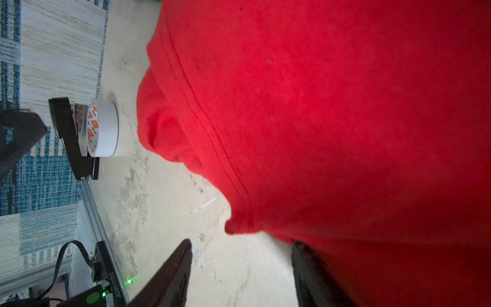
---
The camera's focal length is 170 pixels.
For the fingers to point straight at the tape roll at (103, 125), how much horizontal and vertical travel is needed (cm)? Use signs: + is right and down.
(-21.3, -0.2)
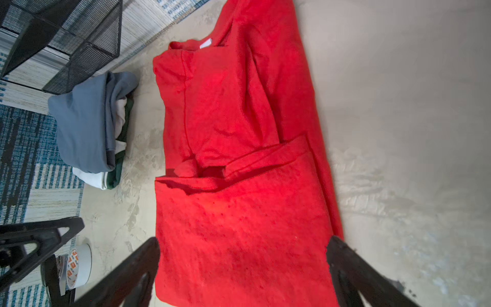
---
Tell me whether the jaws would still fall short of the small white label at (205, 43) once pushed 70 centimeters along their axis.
No.
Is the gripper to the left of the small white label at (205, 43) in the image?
No.
